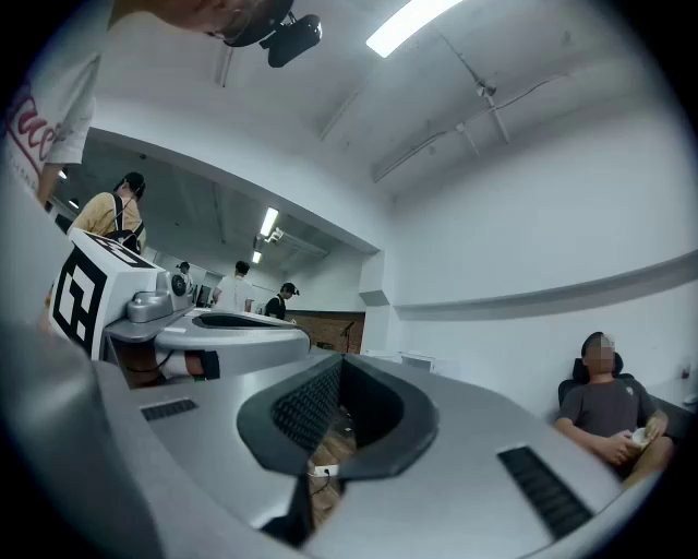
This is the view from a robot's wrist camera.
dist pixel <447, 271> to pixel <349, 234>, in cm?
approx. 108.9 cm
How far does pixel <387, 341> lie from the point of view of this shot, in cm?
approx. 169.1 cm
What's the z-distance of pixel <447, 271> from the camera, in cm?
approx. 140.8 cm
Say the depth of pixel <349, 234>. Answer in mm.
approx. 1806 mm
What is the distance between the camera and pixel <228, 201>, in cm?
approx. 333.3 cm
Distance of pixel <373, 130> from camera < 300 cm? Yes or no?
yes
